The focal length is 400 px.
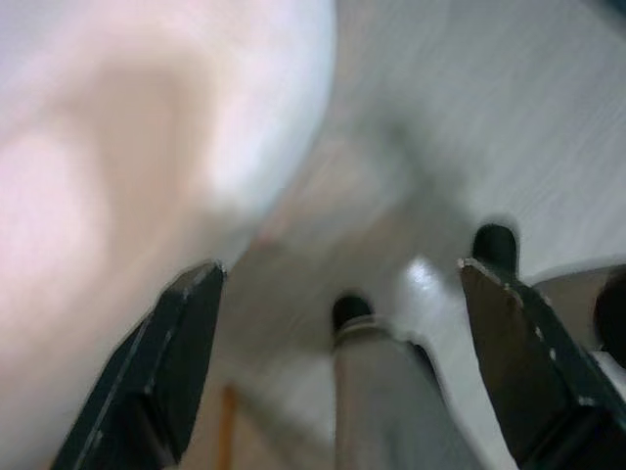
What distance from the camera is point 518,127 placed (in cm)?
61.8

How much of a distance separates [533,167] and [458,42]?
0.740 ft

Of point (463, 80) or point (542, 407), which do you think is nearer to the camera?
point (542, 407)

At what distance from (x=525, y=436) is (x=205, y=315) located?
71 millimetres

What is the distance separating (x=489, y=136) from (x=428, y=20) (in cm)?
20.1

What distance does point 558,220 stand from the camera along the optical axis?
622mm

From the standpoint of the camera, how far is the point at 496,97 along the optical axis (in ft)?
2.025

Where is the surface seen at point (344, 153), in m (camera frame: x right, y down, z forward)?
(0.045, -0.125, 0.623)

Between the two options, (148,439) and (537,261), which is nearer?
(148,439)

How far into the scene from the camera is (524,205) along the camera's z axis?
0.624 metres

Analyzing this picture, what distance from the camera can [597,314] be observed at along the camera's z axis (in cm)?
28.9

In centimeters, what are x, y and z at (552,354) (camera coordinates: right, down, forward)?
(4.2, 2.2, 7.1)

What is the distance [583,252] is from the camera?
622 millimetres

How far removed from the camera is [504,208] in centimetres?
62.5

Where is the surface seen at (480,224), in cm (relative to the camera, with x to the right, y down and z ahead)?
(25.7, -1.4, 62.5)

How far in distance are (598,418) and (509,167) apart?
627 millimetres

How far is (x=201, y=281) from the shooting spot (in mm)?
91

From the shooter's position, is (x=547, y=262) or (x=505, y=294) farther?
(x=547, y=262)

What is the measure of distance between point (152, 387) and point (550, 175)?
687 millimetres

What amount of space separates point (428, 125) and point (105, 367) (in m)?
0.618

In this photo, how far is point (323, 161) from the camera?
2.046 feet
